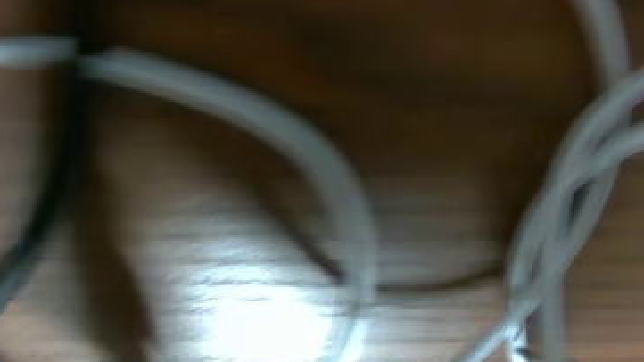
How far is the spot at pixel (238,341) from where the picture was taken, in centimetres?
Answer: 10.2 cm
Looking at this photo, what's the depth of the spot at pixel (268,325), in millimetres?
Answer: 101 mm
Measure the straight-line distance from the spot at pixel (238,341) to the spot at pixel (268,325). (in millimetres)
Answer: 6 mm
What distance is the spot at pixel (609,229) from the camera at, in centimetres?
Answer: 9.7 cm
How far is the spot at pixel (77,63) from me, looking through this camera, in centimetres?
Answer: 8.4 cm
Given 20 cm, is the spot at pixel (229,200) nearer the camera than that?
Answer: yes
